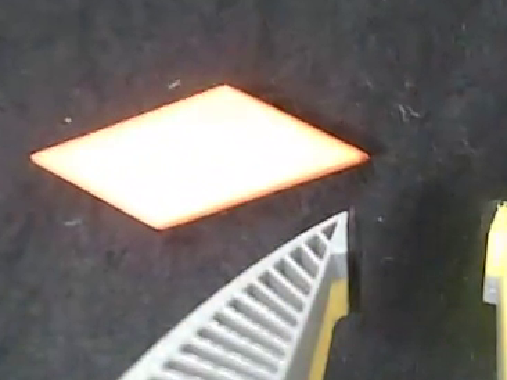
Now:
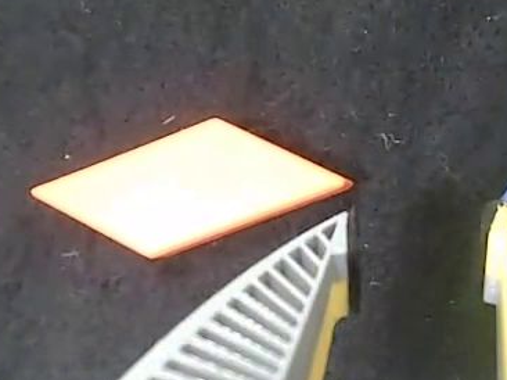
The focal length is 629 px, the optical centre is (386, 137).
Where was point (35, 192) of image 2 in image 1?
[35, 157]
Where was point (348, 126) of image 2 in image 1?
[362, 96]
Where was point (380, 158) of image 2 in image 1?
[395, 130]
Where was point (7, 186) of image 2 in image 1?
[5, 150]
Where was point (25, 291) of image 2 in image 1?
[27, 257]
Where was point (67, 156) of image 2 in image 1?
[67, 119]
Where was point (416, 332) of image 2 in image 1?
[429, 306]
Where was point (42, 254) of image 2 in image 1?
[43, 220]
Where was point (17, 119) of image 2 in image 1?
[11, 79]
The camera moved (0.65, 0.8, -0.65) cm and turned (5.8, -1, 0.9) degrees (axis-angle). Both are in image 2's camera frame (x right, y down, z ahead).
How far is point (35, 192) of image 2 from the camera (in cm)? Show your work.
Same point in image 1: (35, 157)
Lens distortion: small
Without the rotation = (35, 157) rotated by (-5.8, 1, -0.9) degrees = (47, 226)
Shift in y = 226 - 192 = 34 px
Pixels from centre = 226 - 137 = 89 px
Depth = (focal length * move down - pixels from centre * move ahead) / shift = (629 * 0.8 - 89 * (-0.65)) / 34 = (503.2 - (-57.85)) / 34 = 561.05 / 34 = 16.5 cm
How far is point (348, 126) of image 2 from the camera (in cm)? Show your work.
Same point in image 1: (362, 96)
Lens distortion: small
Without the rotation = (362, 96) rotated by (-5.8, 1, -0.9) degrees = (373, 160)
Shift in y = 160 - 126 = 34 px
Pixels from centre = 160 - 137 = 23 px
Depth = (focal length * move down - pixels from centre * move ahead) / shift = (629 * 0.8 - 23 * (-0.65)) / 34 = (503.2 - (-14.95)) / 34 = 518.15 / 34 = 15.2 cm
